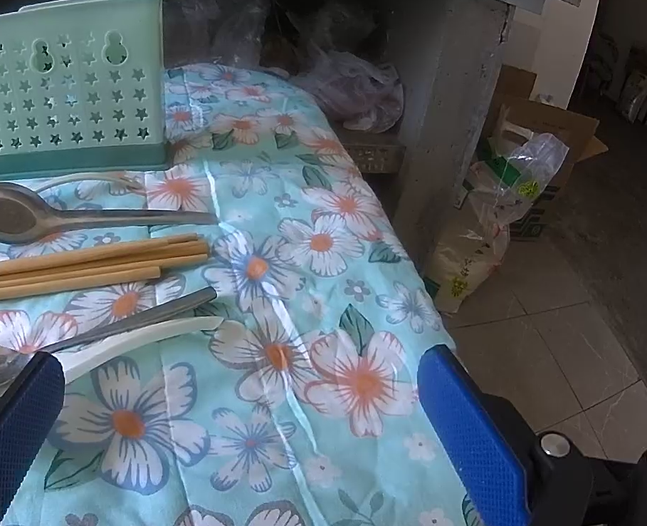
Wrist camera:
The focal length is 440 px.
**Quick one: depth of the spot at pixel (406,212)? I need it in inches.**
Approximately 32.0 inches.

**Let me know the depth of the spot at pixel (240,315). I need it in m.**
Approximately 0.245 metres.

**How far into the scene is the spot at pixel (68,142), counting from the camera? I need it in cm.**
Approximately 29.5 centimetres.

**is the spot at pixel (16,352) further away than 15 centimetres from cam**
Yes.

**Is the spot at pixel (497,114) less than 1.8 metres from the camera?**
Yes.

